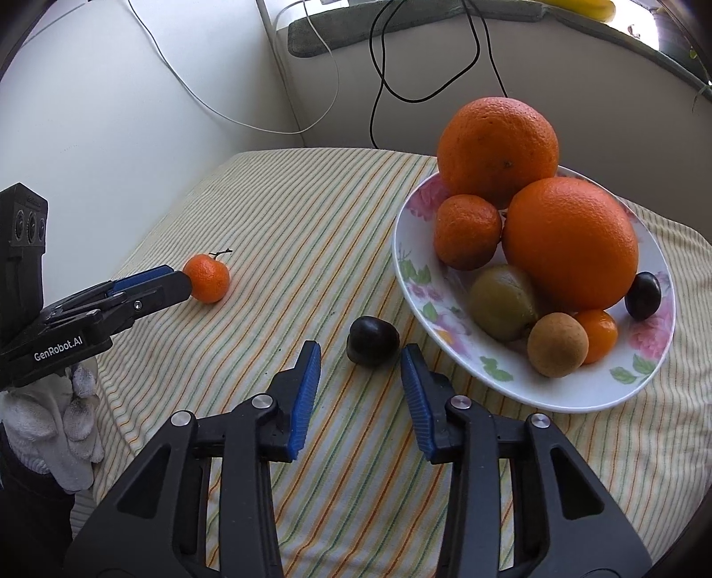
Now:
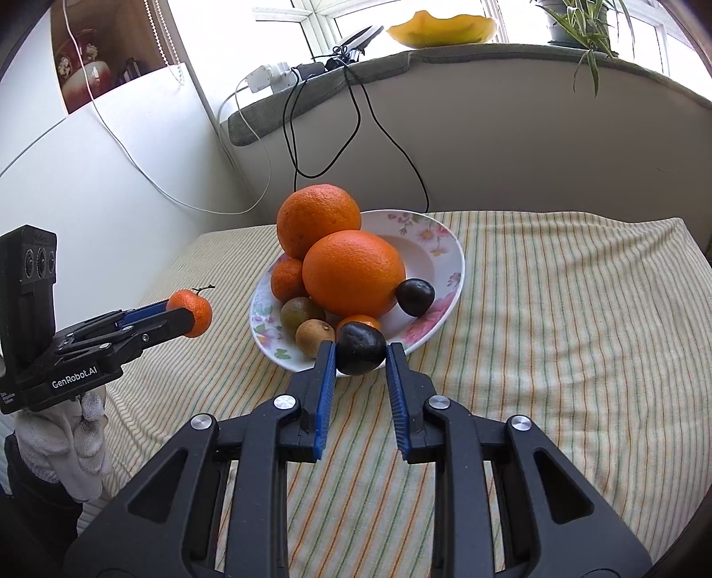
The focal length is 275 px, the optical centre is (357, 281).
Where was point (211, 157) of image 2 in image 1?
[260, 66]
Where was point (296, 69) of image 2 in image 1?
out of view
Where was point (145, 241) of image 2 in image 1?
[162, 155]
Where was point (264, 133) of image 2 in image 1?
[338, 45]
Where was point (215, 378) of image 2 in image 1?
hidden
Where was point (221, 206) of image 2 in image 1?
[265, 122]
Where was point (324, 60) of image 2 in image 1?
out of view
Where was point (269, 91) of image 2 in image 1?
[344, 6]
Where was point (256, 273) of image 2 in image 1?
[347, 206]
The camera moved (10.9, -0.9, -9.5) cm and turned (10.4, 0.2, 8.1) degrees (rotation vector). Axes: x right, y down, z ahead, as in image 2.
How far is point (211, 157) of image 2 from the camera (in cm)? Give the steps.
Match in image 1: (260, 66)
Lens distortion: too large to triangulate
Depth by eye ~ 52.1 cm
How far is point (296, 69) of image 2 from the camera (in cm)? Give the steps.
Match in image 1: out of view, so can't triangulate
Depth by eye ~ 42.3 cm
